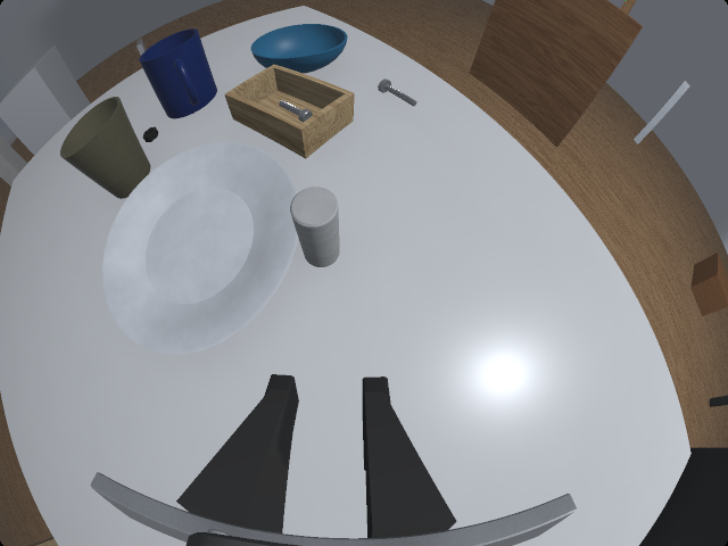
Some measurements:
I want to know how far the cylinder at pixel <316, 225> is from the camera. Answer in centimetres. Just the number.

16.0

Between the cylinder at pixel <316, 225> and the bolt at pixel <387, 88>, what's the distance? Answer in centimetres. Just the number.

25.2

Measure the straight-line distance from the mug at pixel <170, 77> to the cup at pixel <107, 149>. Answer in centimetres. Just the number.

12.7

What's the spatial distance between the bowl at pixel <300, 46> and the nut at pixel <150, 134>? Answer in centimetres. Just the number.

26.2

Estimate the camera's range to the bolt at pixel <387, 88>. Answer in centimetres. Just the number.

29.8

